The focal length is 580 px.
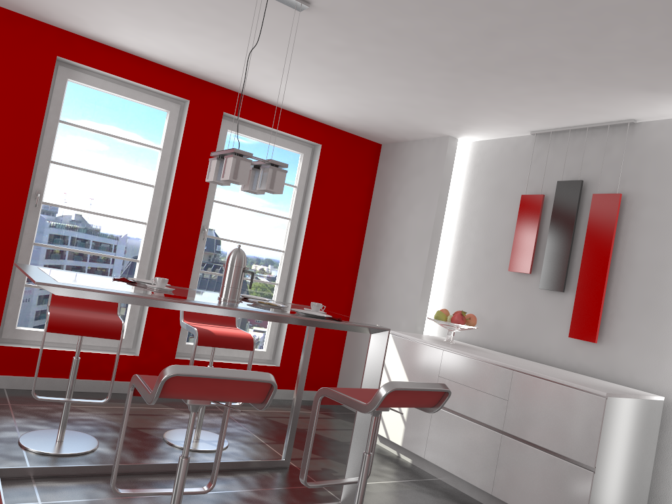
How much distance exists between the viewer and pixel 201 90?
4.78 m

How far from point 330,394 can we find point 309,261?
3037 mm

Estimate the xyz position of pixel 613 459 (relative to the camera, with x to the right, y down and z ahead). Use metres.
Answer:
(1.49, 1.12, 3.13)

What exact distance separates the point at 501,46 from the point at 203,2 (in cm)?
167

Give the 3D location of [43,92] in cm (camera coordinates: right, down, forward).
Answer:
(-208, -113, 414)

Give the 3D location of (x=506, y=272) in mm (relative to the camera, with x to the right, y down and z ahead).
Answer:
(1340, 157, 4563)

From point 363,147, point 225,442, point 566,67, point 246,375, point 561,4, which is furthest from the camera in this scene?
point 363,147

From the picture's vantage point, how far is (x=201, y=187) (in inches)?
191

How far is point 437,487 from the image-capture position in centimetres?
376

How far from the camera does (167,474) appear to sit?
3146 millimetres

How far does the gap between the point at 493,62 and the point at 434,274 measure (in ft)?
7.42

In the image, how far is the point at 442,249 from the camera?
5187 mm

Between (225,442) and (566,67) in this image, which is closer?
(566,67)

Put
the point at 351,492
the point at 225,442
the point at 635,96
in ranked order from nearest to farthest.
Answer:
the point at 351,492 < the point at 635,96 < the point at 225,442

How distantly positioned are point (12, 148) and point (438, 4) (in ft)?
10.0

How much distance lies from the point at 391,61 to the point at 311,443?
7.71 feet

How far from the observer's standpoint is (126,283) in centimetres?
277

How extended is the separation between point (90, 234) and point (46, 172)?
55cm

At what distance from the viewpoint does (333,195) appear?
219 inches

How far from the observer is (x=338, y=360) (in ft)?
18.8

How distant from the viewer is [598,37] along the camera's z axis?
284 cm

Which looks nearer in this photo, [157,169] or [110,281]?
[110,281]

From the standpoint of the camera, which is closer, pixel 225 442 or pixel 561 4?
pixel 561 4
